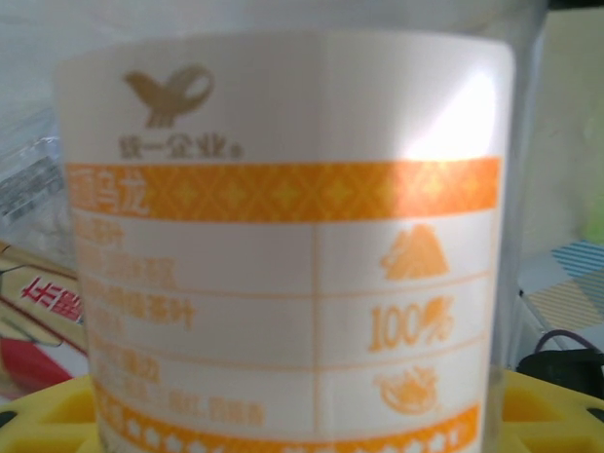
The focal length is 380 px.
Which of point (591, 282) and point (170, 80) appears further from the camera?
point (591, 282)

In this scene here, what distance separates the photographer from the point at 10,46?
317mm

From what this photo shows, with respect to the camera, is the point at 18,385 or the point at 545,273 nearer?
the point at 18,385

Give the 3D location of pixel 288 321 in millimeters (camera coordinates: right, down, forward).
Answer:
(-2, 11, 46)

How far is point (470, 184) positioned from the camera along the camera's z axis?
51 mm

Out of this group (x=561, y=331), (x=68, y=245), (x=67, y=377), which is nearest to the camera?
(x=67, y=377)

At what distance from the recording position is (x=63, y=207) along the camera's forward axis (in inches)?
9.09

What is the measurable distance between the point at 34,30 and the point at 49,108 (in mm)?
89

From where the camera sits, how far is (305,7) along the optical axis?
0.758 feet

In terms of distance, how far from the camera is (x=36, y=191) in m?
0.23

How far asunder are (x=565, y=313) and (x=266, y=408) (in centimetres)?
73.1

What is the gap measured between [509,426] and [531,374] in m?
0.35

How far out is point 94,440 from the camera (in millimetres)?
55

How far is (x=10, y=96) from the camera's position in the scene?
0.974 ft

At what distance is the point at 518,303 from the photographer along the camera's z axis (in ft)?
2.06

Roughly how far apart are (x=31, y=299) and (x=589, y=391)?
40.4 cm

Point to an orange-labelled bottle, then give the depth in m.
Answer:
(283, 244), 0.046 m

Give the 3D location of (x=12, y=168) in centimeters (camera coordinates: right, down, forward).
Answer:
(-17.8, -3.6, 23.0)
